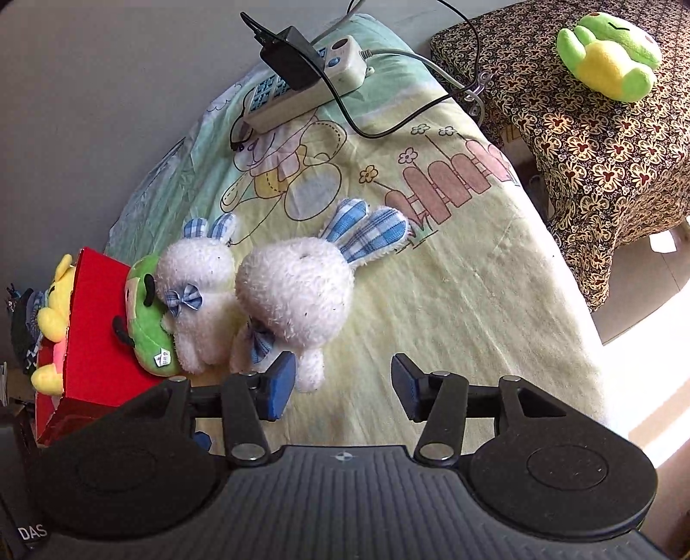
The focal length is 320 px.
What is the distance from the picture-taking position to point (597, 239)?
0.309 m

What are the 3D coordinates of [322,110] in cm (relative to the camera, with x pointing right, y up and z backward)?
(-2.6, 19.2, -32.9)

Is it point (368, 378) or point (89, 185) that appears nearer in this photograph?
point (368, 378)

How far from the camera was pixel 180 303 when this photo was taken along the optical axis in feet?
0.839

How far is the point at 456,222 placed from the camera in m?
0.203

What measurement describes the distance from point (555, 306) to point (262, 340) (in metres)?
0.175

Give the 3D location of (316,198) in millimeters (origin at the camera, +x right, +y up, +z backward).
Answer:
(-25, 73, -282)

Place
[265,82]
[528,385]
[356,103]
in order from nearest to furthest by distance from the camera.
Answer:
[528,385] < [356,103] < [265,82]

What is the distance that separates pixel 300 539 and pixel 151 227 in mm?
571

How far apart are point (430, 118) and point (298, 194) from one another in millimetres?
140

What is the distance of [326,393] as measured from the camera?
210 mm

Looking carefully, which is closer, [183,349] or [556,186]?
[183,349]

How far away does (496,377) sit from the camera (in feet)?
0.520

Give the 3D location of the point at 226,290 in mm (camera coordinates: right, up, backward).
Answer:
(-107, -9, -276)

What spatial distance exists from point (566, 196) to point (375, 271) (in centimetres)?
29.0

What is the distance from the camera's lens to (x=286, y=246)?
191 mm

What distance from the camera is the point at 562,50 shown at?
26.4 cm

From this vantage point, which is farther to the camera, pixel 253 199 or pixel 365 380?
pixel 253 199

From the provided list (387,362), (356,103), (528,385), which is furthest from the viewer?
(356,103)

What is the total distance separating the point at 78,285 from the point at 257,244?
0.216m

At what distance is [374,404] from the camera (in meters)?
0.190

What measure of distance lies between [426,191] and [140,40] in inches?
21.98

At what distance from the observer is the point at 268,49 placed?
0.260m
